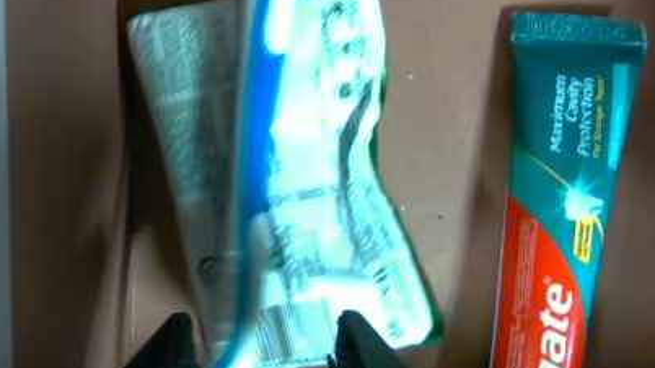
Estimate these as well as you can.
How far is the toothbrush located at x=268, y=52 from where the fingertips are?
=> 5.4 cm
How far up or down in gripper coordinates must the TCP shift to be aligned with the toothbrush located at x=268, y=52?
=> up by 4.4 cm
